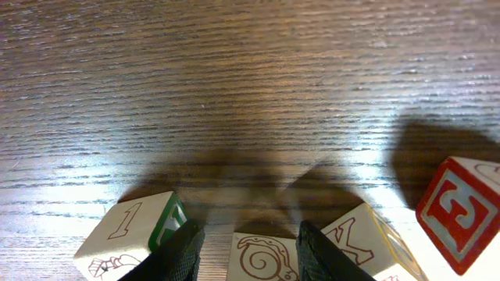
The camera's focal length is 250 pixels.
- After an up-down flip of the picture, where would the pale wooden cube at x=360, y=233 sit relative to the block at x=457, y=208: left or right?
- Left
- To pan the camera from the block at x=457, y=208 toward the pale wooden cube at x=360, y=233, which way should it turn, right or left?
- Left
